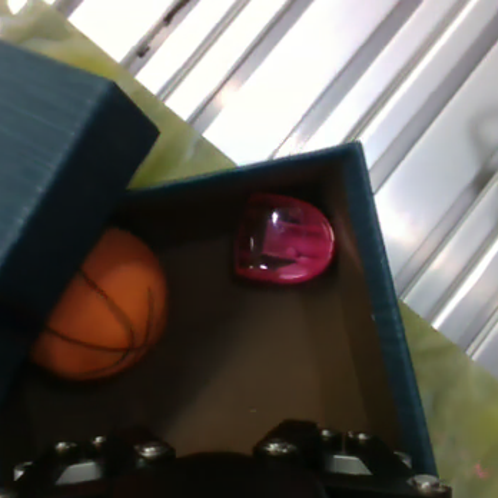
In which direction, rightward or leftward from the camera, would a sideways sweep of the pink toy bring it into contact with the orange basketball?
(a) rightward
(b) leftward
(b) leftward
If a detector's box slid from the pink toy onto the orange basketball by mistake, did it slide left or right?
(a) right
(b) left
(b) left
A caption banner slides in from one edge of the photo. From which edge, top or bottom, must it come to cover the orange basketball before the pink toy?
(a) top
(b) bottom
(b) bottom
